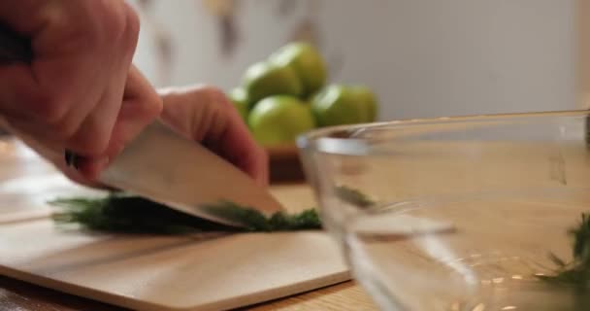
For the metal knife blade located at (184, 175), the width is 2.2 inches.
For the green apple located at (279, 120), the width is 3.1 inches.
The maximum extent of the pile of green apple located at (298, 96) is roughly 7.6 inches.
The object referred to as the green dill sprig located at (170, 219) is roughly 8.4 inches long.
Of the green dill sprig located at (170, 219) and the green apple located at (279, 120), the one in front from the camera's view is the green dill sprig.
